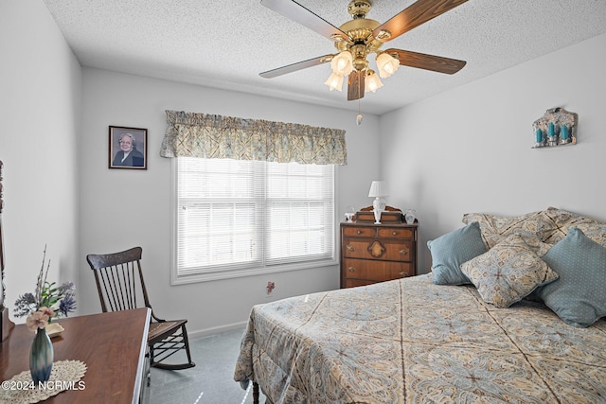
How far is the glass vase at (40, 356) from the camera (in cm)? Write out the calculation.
Edges: (41, 328), (41, 383)
Physical size ≈ 17.0 cm
Size in the image = 383 - 328 = 55 px
Focal length ≈ 310 px
Distance from the camera = focal length * physical size / size in the image = 310 * 17.0 / 55 = 95.8 cm
